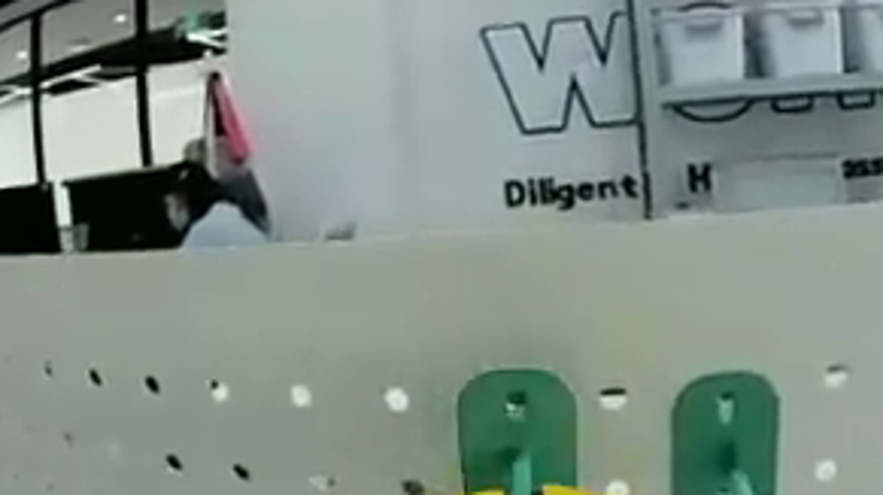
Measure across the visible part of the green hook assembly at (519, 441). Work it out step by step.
Real span ~ 2.6 cm
Opposite edges: (459, 441), (575, 441)
Apparent span = 575 - 459 = 116 px
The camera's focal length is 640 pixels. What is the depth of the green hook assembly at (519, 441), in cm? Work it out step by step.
Depth = focal length * real span / apparent span = 640 * 2.6 / 116 = 14.3 cm
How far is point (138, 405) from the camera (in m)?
0.158
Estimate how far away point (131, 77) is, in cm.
330.2
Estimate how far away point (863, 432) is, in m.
0.131
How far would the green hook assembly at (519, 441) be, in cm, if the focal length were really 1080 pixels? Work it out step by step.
Depth = focal length * real span / apparent span = 1080 * 2.6 / 116 = 24.2 cm
